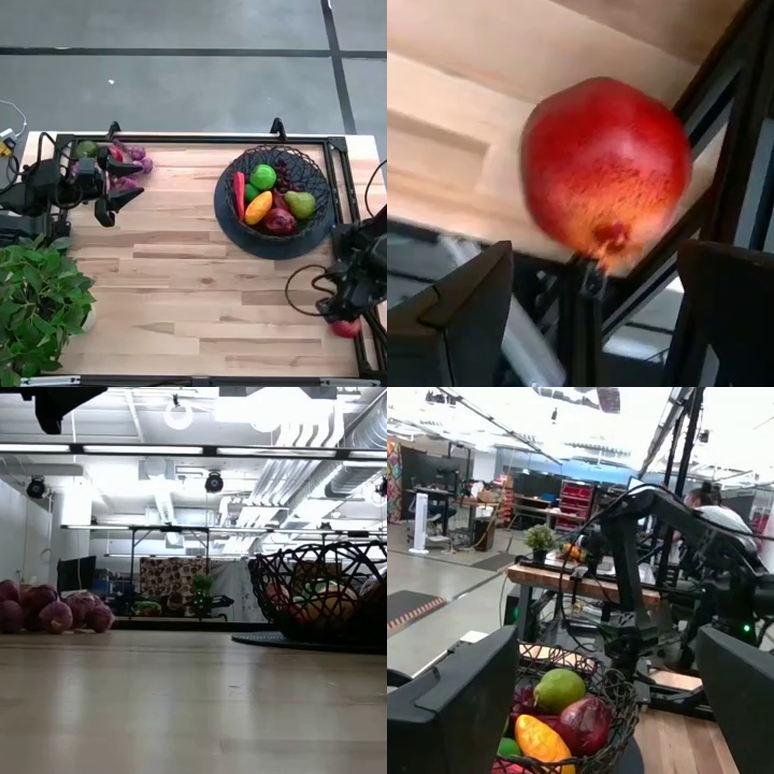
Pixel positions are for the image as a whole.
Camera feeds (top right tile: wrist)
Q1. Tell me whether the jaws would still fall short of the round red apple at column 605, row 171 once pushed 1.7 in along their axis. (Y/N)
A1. N.

